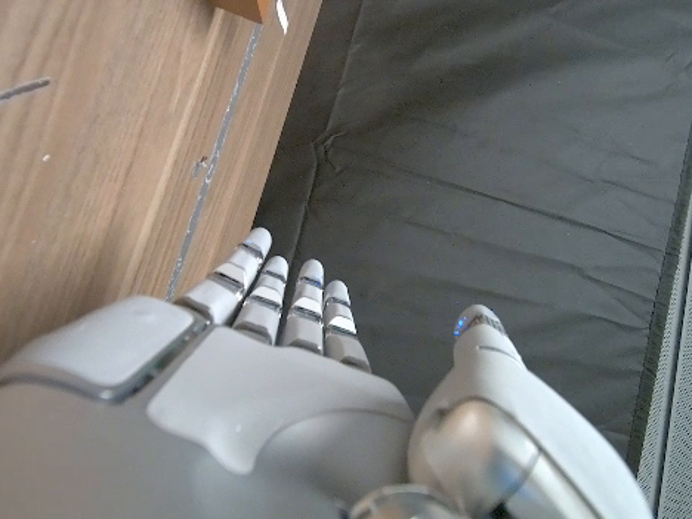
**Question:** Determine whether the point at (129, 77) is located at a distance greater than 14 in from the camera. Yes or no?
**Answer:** no

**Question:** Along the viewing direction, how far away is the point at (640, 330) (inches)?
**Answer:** 27

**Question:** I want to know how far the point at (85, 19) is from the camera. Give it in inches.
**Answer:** 6

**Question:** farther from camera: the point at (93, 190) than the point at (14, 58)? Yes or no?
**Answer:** yes

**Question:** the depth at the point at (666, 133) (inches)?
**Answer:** 29

